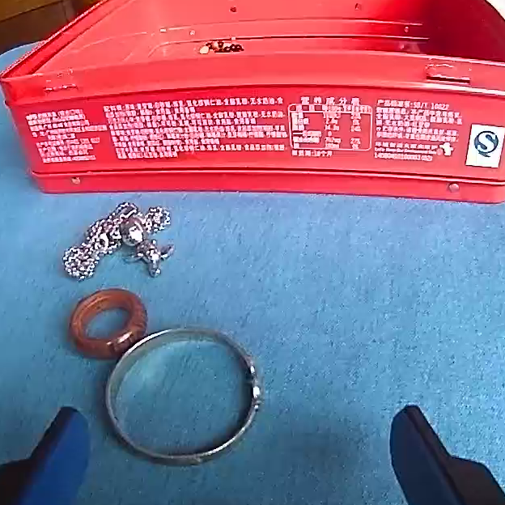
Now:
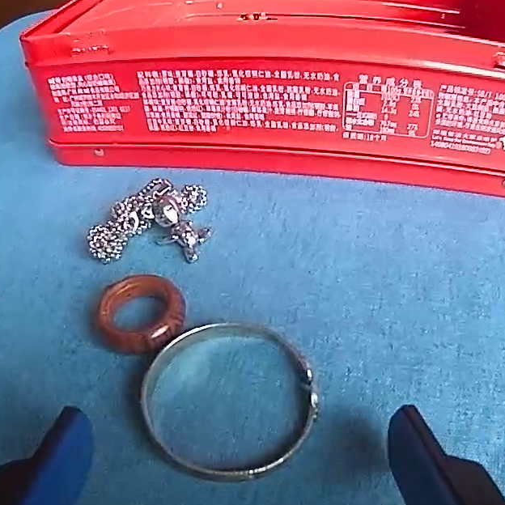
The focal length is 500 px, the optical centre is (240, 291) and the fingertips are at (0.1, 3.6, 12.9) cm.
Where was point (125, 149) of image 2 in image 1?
[98, 176]
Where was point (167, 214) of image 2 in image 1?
[133, 235]
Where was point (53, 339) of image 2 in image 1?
[34, 350]
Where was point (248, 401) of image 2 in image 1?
[200, 397]
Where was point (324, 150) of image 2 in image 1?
[278, 167]
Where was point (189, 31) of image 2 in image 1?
[149, 67]
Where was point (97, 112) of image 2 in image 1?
[71, 144]
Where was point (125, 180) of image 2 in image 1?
[99, 205]
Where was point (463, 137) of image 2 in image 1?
[404, 147]
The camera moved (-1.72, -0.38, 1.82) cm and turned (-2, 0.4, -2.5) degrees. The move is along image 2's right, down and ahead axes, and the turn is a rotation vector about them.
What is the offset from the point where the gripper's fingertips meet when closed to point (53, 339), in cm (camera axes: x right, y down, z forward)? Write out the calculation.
Match in image 1: (34, 350)
Lens distortion: too large to triangulate
Depth by eye ≈ 15.8 cm
Right of the camera ≈ -6.2 cm
Down from the camera ≈ 1.6 cm
From the fingertips = (right, down, depth) − fingertips = (-6.2, 1.6, 15.8) − (0.1, 3.6, 12.9) = (-6.3, -2.0, 2.9) cm
Between the fingers? no
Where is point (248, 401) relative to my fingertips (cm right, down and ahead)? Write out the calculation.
Match in image 1: (200, 397)
Lens distortion: small
With the camera's turn undone = (200, 397) rotated by (2, -0.4, 2.5) degrees = (193, 377)
Disparity in x = 193 − 248 = -55 px
Pixels from centre = 193 − 240 = -47 px
Depth = (focal length × move right − pixels from centre × move ahead) / disparity = (500 × (-1.72) − (-47) × 1.82) / (-55) = (-860 − (-85.54)) / (-55) = -774.46 / (-55) = 14.1 cm
Right of the camera = (x − centre x) × depth / focal length = (248 − 240) × 14.1 / 500 = 0.2 cm
Down from the camera = (y − centre y) × depth / focal length = (401 − 291) × 14.1 / 500 = 3.1 cm
From the fingertips = (right, down, depth) − fingertips = (0.2, 3.1, 14.1) − (0.1, 3.6, 12.9) = (0.1, -0.5, 1.2) cm
Between the fingers? maybe
